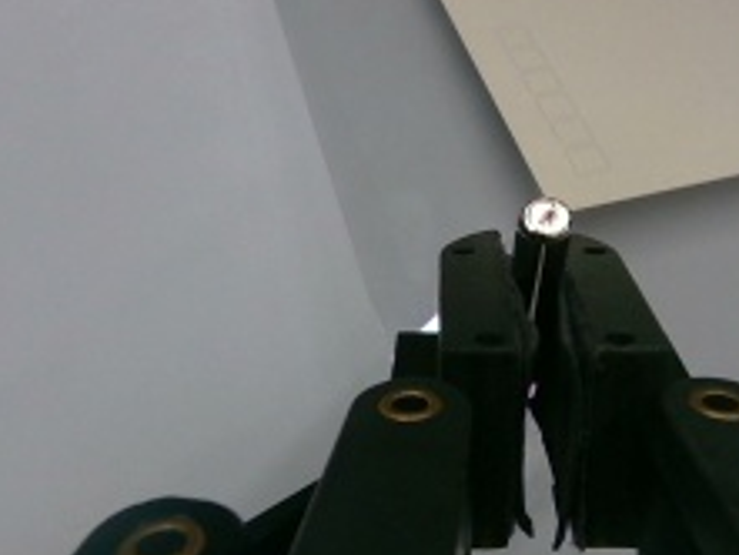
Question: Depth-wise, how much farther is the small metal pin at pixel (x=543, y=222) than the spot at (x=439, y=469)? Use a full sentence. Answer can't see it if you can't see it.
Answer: Seen from the camera, the small metal pin at pixel (x=543, y=222) lies further off than the spot at (x=439, y=469) by about 4 centimeters.

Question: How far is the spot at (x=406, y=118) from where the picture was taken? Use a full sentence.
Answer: The camera's distance to the spot at (x=406, y=118) comes out to 21 centimeters.

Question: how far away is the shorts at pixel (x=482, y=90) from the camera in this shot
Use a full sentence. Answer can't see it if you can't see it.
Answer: can't see it

